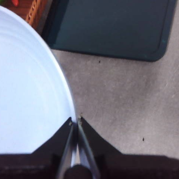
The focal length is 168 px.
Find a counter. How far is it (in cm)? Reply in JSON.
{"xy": [132, 108], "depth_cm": 30.2}
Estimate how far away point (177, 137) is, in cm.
27.0
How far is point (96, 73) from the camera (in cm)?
34.0
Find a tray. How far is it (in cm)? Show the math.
Position in the image: (110, 28)
Endpoints: (43, 30), (170, 30)
Span in the image = 170 - 43 = 127 px
Actual span ≈ 27.0 cm
Distance from the camera = focal length · actual span / span in the image = 168 · 27.0 / 127 = 35.7 cm
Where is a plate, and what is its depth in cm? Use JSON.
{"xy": [2, 85], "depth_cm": 17.7}
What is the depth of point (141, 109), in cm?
29.7
